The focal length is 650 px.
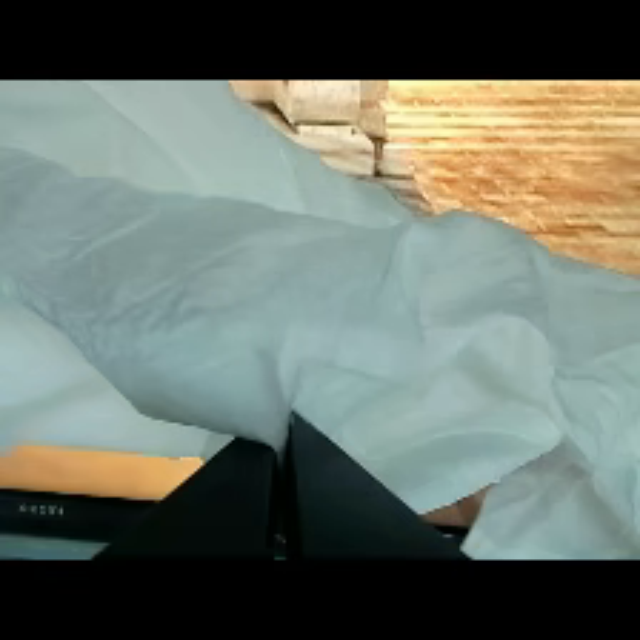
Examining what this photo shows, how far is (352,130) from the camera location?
34.0 centimetres

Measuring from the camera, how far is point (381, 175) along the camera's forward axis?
0.346m

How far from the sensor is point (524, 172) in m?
0.339

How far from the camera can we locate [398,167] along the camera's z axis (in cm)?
34.5

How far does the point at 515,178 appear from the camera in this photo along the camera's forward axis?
0.340 m

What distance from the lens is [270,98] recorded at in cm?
34.0

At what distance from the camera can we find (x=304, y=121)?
341mm
